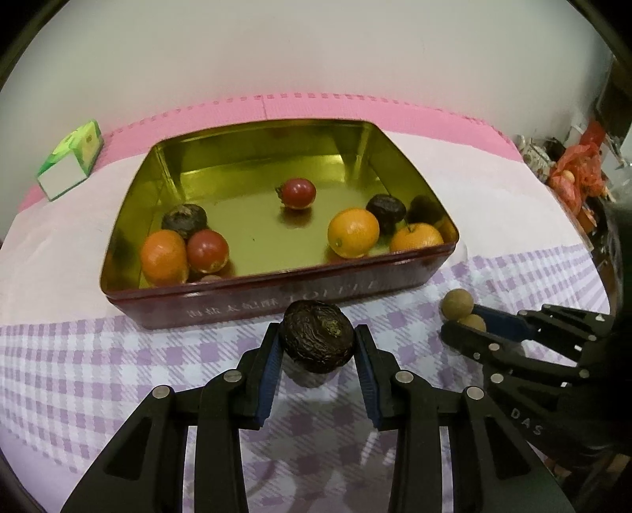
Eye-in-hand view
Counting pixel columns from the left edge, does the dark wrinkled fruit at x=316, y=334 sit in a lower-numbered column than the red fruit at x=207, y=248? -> no
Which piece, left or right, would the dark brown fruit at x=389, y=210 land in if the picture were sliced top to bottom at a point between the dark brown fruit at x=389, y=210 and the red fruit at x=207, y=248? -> right
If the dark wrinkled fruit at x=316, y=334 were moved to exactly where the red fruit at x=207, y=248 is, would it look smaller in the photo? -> yes
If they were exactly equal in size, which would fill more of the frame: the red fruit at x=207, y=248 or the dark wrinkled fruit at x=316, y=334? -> the dark wrinkled fruit
